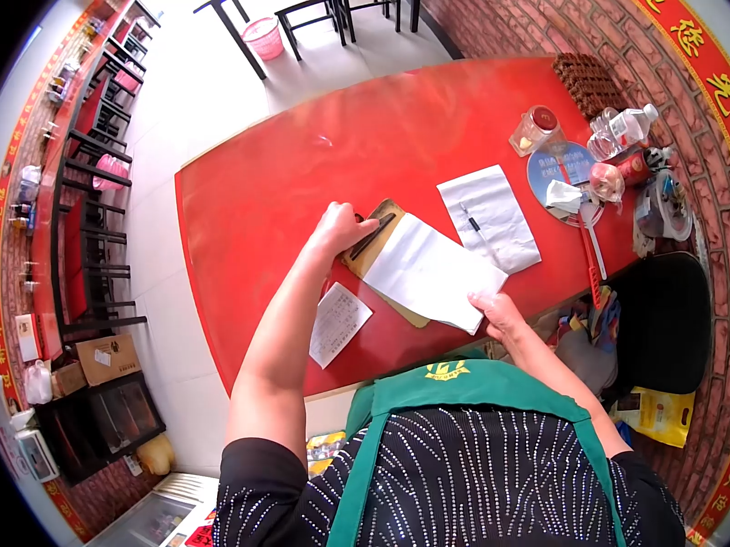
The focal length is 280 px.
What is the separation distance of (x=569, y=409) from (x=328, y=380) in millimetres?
421

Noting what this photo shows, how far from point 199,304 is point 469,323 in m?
0.564

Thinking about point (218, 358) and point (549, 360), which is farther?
point (218, 358)

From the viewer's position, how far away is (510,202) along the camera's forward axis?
1.601ft

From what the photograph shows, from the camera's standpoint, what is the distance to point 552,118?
36.5 cm

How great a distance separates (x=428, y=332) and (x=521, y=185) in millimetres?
351

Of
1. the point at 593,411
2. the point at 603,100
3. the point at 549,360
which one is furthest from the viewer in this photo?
the point at 603,100

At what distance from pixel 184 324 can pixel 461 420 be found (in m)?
1.273

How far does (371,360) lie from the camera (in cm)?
51.2

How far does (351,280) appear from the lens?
51.8 cm

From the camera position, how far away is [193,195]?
553 millimetres

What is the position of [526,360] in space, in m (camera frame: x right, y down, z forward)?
(0.238, 0.132, 0.355)

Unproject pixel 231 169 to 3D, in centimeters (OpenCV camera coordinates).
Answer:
(-30.0, -22.8, 54.5)

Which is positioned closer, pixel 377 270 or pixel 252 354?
pixel 252 354

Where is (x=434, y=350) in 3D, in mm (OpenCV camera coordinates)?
(130, 148, 511)

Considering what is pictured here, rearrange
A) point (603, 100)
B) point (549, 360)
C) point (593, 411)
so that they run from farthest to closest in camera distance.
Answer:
point (603, 100)
point (549, 360)
point (593, 411)

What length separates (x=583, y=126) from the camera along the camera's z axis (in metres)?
0.533

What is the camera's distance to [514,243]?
19.08 inches

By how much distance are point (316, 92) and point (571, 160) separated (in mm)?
1305

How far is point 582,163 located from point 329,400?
777 mm

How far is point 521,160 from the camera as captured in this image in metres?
0.488

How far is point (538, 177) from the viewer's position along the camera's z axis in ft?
1.587

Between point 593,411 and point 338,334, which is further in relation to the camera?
point 338,334
